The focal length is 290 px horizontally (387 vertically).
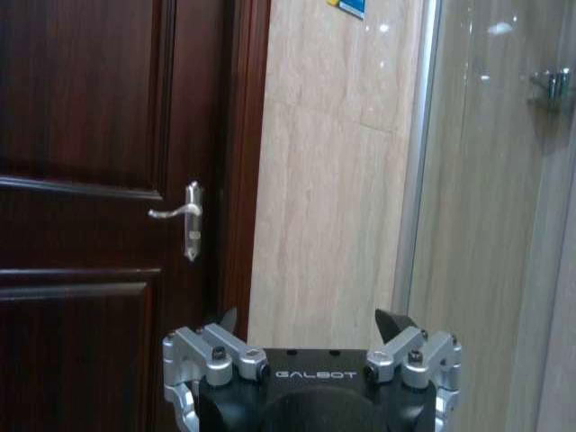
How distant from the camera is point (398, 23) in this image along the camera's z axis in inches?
32.15

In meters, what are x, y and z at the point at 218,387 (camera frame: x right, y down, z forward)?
(-0.032, 0.053, 0.123)

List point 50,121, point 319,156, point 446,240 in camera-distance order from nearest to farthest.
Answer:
point 50,121, point 319,156, point 446,240

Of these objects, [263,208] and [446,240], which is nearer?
[263,208]

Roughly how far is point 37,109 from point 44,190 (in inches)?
4.42

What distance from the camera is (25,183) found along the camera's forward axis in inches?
21.04

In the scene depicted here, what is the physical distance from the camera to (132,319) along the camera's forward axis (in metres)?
0.634

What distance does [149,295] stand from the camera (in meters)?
0.645

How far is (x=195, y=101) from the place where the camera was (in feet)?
2.160

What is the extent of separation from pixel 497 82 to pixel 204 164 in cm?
92.2

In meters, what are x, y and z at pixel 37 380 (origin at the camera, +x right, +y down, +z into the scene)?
(-0.503, 0.235, 0.566)

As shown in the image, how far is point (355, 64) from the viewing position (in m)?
0.757

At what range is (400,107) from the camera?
843 mm

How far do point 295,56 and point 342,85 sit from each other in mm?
138

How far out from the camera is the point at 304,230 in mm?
719

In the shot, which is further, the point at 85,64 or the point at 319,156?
the point at 319,156

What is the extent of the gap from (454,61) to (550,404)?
68.5cm

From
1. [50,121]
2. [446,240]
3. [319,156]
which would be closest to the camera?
[50,121]

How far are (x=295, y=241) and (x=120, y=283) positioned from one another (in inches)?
15.30

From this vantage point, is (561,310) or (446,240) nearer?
(561,310)

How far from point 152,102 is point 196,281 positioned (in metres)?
0.312

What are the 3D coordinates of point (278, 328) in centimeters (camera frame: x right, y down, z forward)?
(-4.0, 19.7, 70.4)

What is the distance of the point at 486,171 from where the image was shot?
3.091 feet
